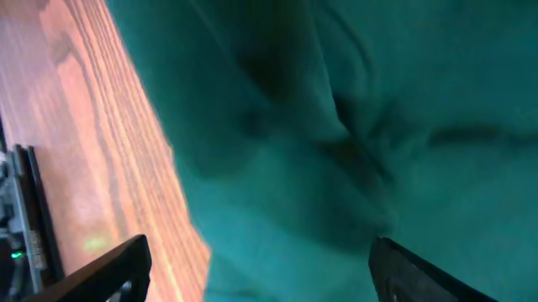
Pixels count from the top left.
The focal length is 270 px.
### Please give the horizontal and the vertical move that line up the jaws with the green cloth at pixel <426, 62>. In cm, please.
Right: 9.2 centimeters and up: 5.3 centimeters

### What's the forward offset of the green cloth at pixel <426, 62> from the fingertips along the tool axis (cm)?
9.2 centimeters

